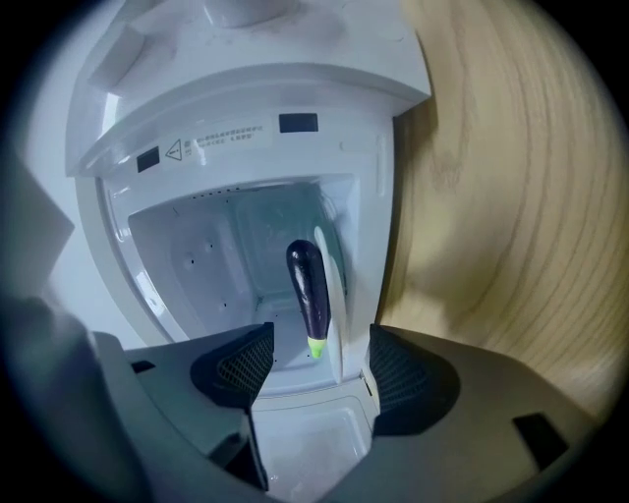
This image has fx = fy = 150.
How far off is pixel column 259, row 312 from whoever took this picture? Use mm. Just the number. 353
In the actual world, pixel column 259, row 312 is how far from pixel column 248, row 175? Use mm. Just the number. 360
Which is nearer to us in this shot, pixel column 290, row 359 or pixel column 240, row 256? pixel column 290, row 359
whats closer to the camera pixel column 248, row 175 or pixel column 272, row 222 pixel column 248, row 175
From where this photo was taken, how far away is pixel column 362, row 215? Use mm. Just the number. 107
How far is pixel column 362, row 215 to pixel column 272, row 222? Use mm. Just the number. 257
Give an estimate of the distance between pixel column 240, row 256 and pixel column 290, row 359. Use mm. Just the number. 241
